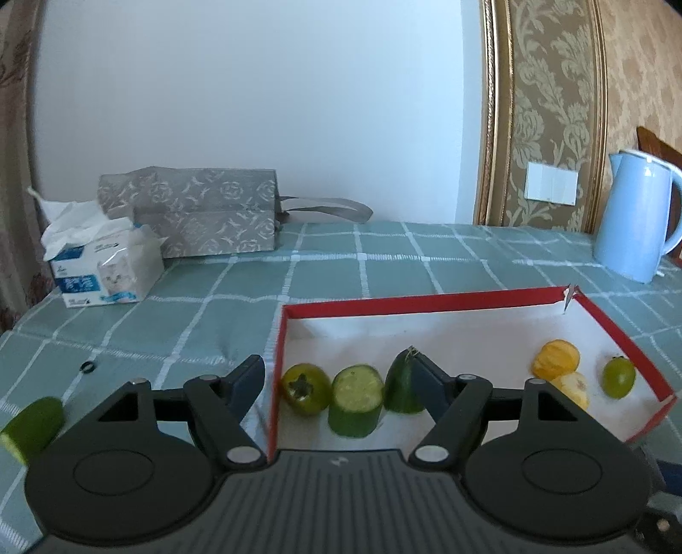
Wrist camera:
Depth of the red tray @ 427,301 from the viewer? Measure in cm. No need to be exact.
Approximately 29 cm
Estimate, in the real 3D scene, the distance from the green tomato @ 306,389 to the red tray @ 427,301. Measure in cm. No need to be exact.
Approximately 15 cm
i need the depth for the point at 401,368
Measure in cm. No need to be exact.
Approximately 20 cm
which one is more distant the tablecloth @ 192,316 or the point at 600,253
The point at 600,253
Which is farther out, the green tomato @ 306,389 or the point at 327,94?
The point at 327,94
Find the distance between the tablecloth @ 192,316 and the point at 273,183. Measure in cm. No need to be exact.
Approximately 22 cm
I'd like the distance from the camera to the point at 323,147. Measure in cm. No need to be exact.
Approximately 69 cm
